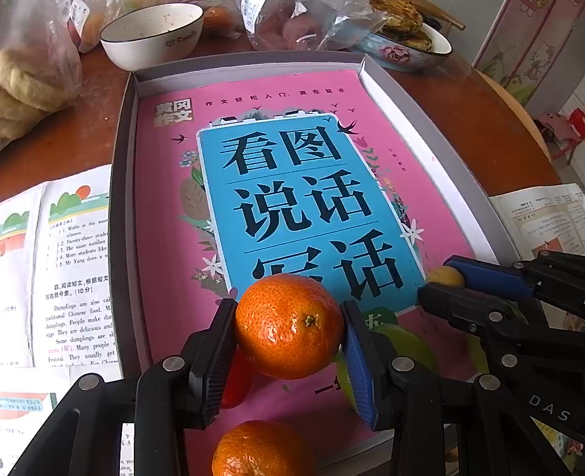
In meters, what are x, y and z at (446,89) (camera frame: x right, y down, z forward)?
(0.211, -0.202, 0.328)

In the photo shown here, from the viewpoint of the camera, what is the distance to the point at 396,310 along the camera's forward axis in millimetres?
158

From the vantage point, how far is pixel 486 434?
0.046 meters

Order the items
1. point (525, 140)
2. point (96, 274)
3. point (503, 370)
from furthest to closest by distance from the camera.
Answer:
point (525, 140)
point (96, 274)
point (503, 370)

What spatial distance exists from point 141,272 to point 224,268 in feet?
0.156

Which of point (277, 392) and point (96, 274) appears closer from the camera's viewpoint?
point (277, 392)

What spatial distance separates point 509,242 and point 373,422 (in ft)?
0.526

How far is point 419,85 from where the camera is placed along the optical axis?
0.314 metres

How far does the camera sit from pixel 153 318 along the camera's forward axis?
137mm

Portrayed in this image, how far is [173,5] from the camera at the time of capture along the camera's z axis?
0.807 feet

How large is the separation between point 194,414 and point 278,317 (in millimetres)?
42

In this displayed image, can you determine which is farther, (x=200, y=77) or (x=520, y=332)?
(x=200, y=77)

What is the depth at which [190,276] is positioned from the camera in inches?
5.96

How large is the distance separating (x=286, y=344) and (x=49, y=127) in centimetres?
30.4

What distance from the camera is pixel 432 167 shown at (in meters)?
0.214

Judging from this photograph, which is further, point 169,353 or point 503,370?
point 169,353

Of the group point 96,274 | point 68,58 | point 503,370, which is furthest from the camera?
point 68,58

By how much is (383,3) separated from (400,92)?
8.19 inches

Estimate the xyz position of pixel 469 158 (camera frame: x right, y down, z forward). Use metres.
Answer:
(0.184, -0.082, 0.258)

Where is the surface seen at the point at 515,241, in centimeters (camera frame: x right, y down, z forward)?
(20.3, 0.4, 21.2)

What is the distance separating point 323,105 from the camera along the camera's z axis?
0.781 feet

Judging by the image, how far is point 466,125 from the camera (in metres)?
0.291

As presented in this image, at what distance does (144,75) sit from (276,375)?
0.244 m
